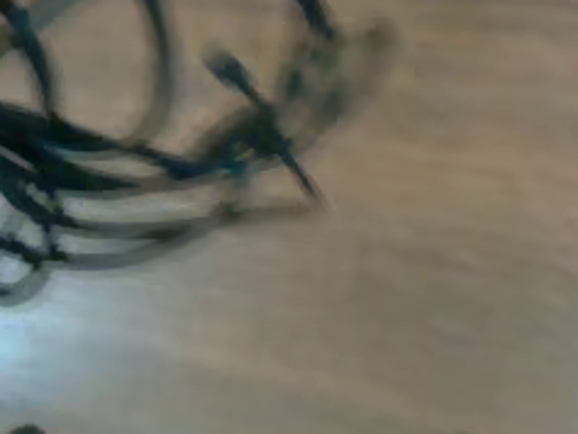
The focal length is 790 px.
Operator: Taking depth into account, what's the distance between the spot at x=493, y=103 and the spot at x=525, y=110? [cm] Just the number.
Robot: 1.3
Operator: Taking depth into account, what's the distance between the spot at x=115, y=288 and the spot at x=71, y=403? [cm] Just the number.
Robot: 6.3
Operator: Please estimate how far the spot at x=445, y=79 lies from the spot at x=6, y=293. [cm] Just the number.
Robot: 23.9
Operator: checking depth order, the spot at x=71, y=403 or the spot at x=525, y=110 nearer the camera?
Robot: spot at x=525, y=110
